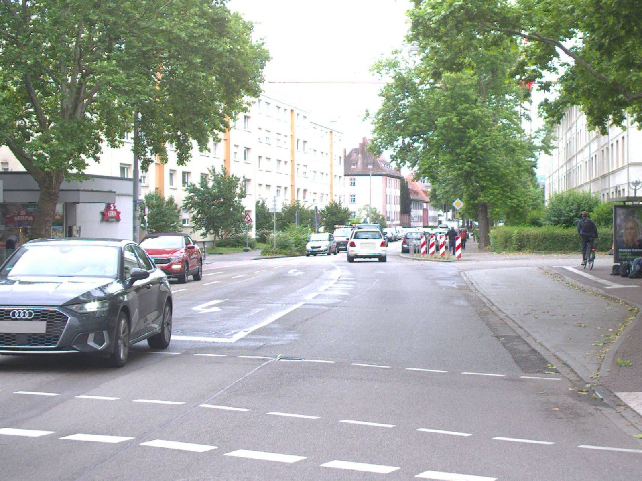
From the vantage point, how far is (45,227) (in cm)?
6010

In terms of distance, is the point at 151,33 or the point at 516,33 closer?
the point at 516,33

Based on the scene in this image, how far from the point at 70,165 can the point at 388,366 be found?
120 feet

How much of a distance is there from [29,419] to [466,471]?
4.01 metres

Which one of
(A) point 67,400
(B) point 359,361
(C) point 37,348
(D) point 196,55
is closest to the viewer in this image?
(A) point 67,400

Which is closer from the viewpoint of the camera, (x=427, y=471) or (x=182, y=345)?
(x=427, y=471)

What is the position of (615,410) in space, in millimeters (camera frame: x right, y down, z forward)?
(2812, 1614, 13090)

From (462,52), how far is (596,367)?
2265 cm

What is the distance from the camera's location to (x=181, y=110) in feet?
214

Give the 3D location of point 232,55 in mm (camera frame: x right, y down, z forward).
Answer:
(-3367, -6938, 52028)

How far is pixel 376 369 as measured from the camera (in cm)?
1631

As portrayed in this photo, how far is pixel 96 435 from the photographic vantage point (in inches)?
413

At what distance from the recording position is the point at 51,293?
1478 cm

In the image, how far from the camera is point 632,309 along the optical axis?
30826 millimetres

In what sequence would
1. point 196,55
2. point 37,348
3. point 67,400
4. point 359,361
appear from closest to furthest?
point 67,400 → point 37,348 → point 359,361 → point 196,55

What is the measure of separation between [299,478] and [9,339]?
21.5 feet

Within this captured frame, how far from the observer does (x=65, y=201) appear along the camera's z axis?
60.1 m

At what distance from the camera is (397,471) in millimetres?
9278

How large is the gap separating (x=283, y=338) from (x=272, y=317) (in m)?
5.61

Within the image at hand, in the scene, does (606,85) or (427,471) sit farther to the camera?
(606,85)

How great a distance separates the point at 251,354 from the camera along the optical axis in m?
17.8

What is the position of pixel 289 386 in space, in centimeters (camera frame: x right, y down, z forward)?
(-33, 149, 1416)

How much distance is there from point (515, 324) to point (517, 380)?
1008 centimetres
